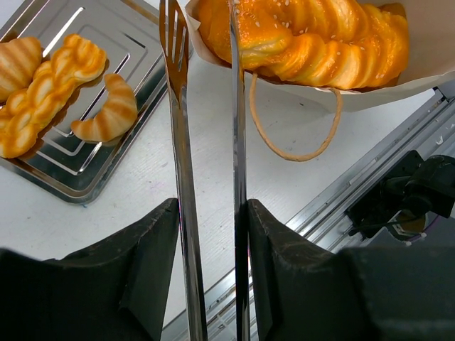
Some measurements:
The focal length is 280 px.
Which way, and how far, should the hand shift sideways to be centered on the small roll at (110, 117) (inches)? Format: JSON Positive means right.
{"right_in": -6.5}

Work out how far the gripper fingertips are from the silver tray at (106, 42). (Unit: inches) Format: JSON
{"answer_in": 17.2}

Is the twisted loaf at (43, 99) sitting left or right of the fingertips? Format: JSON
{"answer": "left"}

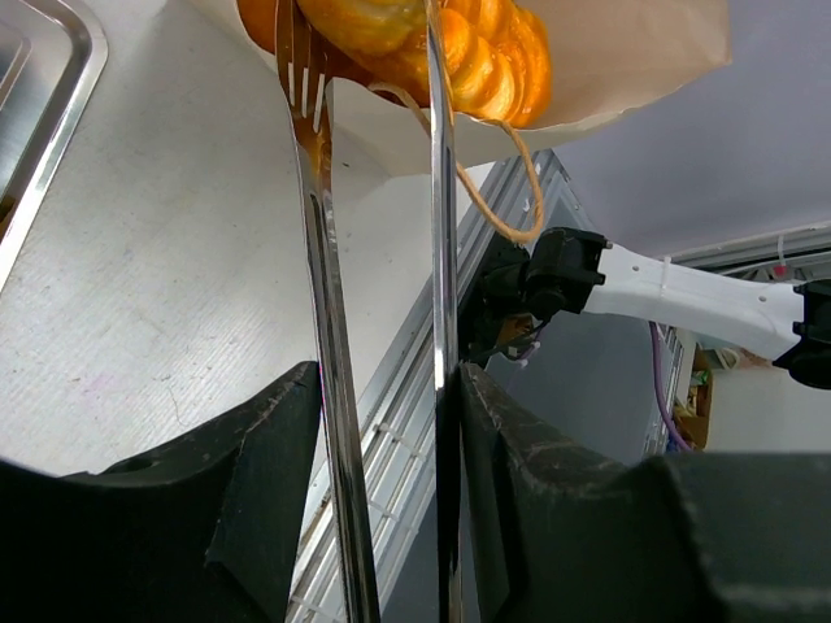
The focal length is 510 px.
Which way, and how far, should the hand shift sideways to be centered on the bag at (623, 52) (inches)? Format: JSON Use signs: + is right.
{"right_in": 6.4}

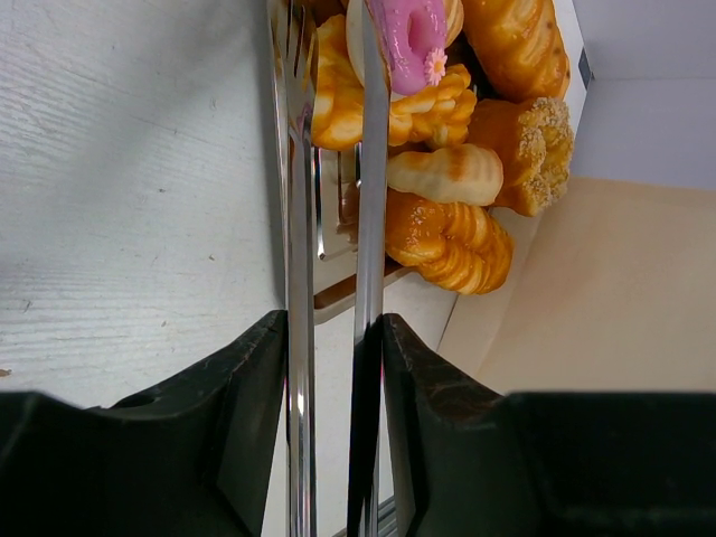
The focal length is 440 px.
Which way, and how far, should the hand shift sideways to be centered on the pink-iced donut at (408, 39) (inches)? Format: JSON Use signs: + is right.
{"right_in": 1.4}

